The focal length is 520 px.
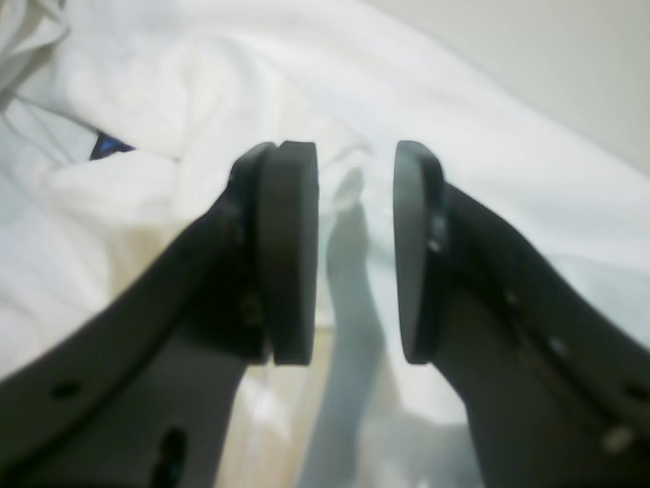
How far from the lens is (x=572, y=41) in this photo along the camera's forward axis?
188 millimetres

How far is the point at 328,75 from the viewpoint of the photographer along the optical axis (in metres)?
0.18

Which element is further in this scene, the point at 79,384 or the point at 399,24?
the point at 399,24

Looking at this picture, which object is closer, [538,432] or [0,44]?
[538,432]

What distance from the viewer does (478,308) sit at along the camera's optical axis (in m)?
0.08

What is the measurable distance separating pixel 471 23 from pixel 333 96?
61 mm

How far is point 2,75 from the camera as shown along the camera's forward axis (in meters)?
0.17

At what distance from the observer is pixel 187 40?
6.97 inches

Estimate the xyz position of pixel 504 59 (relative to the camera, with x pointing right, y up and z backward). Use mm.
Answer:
(68, 70, -187)

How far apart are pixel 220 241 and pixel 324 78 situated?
0.11 metres

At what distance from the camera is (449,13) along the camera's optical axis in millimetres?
186

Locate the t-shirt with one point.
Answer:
(199,53)

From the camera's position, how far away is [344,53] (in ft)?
0.59

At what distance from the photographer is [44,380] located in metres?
0.06

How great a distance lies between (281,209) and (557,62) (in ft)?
0.49

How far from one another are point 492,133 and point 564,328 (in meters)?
0.13

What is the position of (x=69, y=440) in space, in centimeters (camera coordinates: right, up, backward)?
(-2.4, -1.8, -5.3)

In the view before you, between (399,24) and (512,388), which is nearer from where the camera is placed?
(512,388)
